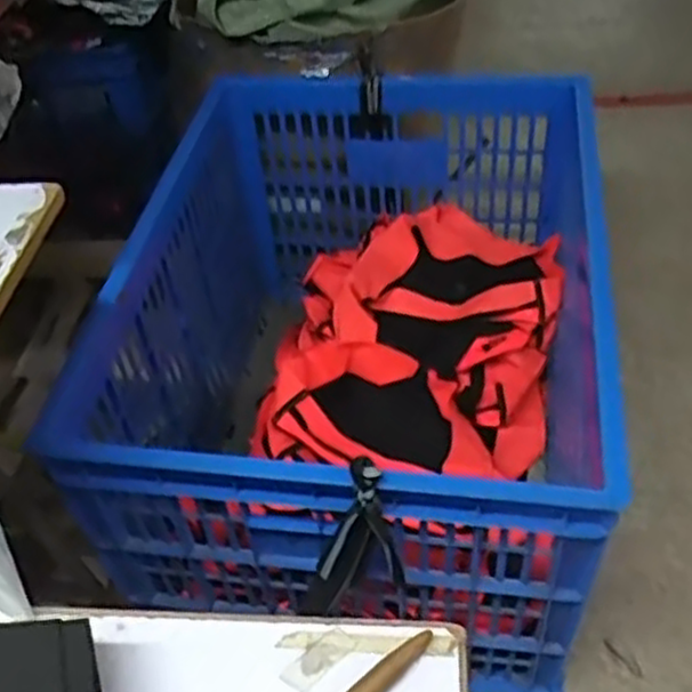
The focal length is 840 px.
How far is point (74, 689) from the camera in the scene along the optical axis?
38.1 cm

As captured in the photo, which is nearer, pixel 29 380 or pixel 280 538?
pixel 280 538

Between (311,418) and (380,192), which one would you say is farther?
(380,192)

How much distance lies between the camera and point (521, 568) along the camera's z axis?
92.9 cm

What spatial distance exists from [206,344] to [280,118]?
400 millimetres

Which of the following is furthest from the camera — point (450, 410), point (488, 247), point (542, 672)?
point (488, 247)

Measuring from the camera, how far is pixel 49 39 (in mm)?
1470

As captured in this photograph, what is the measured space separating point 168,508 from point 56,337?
2.519 ft

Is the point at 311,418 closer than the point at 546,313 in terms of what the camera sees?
Yes

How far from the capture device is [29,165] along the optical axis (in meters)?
1.667

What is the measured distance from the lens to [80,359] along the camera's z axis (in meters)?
1.012

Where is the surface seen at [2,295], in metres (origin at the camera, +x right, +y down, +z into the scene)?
(-0.261, -0.039, 0.632)

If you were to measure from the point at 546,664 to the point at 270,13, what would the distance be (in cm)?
107.0

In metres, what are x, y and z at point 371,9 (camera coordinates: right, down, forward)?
(0.044, -0.578, 1.442)

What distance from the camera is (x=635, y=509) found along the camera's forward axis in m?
1.339

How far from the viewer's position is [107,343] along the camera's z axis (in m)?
1.048

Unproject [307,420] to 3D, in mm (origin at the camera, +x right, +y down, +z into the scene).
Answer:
(-52, 102, 1140)

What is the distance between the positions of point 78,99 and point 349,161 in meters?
0.542

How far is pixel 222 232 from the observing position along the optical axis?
4.654ft

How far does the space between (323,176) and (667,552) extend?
2.744ft

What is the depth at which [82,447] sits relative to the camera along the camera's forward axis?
0.853 m

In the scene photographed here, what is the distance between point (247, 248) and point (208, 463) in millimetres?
756

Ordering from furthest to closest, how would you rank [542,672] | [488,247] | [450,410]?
[488,247] → [450,410] → [542,672]
